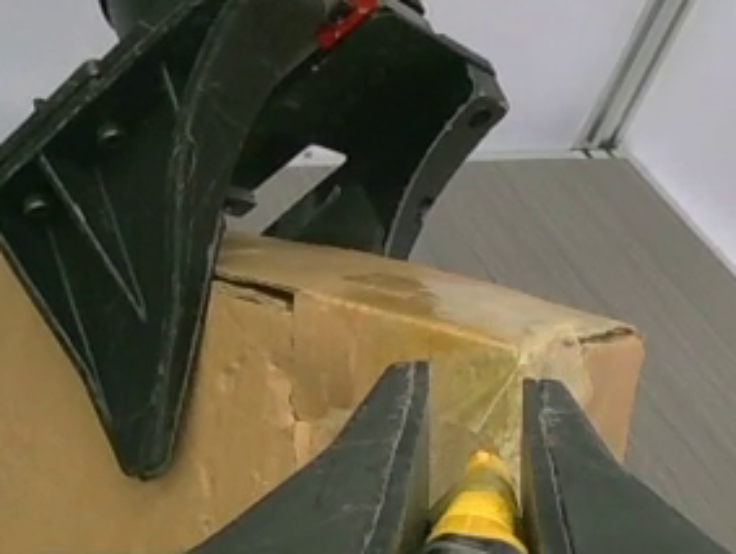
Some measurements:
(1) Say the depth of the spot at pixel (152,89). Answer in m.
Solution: Close to 0.247m.
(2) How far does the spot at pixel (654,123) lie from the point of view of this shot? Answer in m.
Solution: Close to 0.957m.
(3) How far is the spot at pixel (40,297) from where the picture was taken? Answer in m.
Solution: Roughly 0.261m from the viewpoint.
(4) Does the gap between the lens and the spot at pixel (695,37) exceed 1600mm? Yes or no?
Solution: no
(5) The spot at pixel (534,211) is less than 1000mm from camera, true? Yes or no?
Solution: yes
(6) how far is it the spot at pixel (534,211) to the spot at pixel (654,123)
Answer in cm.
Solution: Somewhere around 20.8cm.
